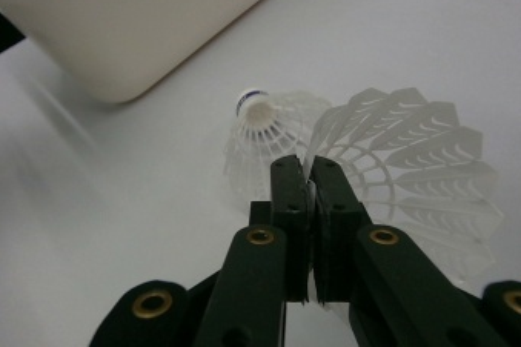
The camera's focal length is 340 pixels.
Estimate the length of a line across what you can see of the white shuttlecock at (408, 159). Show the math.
Actual size ≈ 7.5 cm
Endpoints: (337, 107), (497, 225)
Size in pixels = √((497 - 337)² + (225 - 107)²) = 199 px
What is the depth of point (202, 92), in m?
0.263
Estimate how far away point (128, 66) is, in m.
0.253
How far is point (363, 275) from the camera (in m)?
0.067
